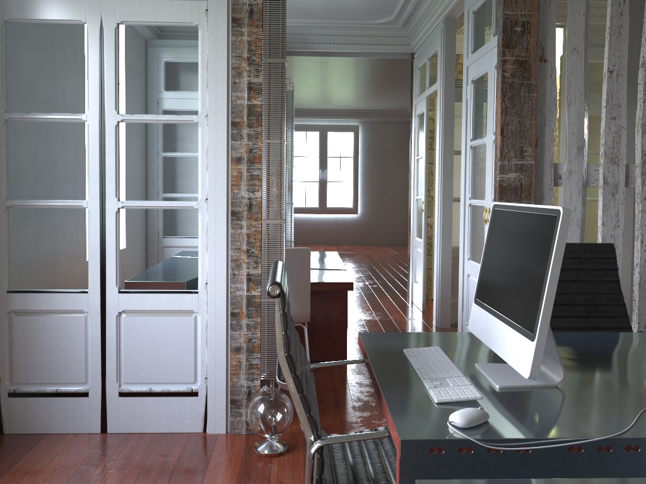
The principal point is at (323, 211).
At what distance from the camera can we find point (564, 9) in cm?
507

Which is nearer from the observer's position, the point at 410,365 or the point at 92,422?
the point at 410,365

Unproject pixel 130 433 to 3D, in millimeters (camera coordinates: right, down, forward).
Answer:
(-980, 1132, 2840)

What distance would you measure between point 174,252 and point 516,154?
177 centimetres

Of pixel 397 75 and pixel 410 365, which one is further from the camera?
pixel 397 75

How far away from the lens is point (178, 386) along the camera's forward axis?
2.86 meters

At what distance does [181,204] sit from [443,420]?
74.8 inches

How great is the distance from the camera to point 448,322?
508cm

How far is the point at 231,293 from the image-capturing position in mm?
2809

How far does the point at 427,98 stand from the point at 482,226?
2.20m

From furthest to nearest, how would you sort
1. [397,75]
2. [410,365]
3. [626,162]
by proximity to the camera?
[397,75] → [626,162] → [410,365]

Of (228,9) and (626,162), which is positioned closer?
(228,9)

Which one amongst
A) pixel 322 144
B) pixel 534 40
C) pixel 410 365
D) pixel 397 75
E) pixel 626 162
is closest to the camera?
pixel 410 365

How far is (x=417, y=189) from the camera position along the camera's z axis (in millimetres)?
6054

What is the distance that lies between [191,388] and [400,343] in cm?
142

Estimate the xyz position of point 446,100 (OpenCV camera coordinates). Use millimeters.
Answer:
(1103, -987, 4996)

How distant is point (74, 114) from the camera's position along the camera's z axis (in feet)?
9.10

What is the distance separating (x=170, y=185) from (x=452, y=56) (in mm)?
3156

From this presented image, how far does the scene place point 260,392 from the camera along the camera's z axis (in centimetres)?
265

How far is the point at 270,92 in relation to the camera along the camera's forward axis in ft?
9.03

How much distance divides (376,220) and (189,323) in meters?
9.92

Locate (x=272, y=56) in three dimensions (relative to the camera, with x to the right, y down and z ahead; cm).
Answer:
(-25, -76, 274)

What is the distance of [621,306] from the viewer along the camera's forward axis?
2442 mm
